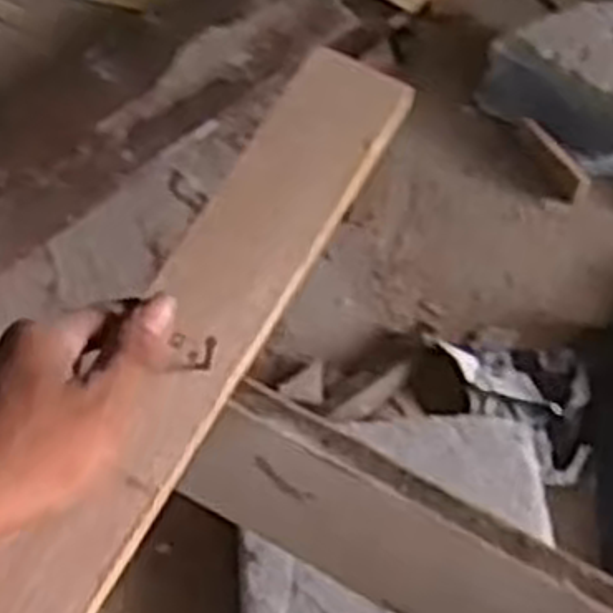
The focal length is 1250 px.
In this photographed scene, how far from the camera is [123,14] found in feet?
3.462

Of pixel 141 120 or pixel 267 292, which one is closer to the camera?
pixel 267 292

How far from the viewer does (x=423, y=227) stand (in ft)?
3.236

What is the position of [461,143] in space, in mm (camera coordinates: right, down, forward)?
(128, -134, 1033)

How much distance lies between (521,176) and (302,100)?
451 mm

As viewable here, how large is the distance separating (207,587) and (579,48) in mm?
511

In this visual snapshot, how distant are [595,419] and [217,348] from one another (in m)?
0.435

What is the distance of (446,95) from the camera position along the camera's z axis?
105.3cm

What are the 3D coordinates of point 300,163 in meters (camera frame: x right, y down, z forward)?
(-0.003, -0.067, 0.585)

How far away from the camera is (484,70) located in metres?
1.031

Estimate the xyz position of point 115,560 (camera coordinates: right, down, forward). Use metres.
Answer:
(-0.075, 0.100, 0.488)

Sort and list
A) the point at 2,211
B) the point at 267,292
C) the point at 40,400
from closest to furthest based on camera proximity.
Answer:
1. the point at 40,400
2. the point at 267,292
3. the point at 2,211

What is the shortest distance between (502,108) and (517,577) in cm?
56.6

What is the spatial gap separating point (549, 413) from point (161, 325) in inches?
16.50

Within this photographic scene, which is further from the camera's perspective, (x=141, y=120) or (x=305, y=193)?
(x=141, y=120)

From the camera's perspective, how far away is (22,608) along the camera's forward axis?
0.473 meters

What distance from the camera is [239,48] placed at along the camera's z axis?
1014 millimetres

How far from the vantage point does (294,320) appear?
3.055 feet

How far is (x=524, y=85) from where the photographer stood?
100.1 cm

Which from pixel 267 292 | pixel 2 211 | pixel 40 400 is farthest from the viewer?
pixel 2 211

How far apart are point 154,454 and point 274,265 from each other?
0.344 feet

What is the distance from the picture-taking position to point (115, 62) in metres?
1.003
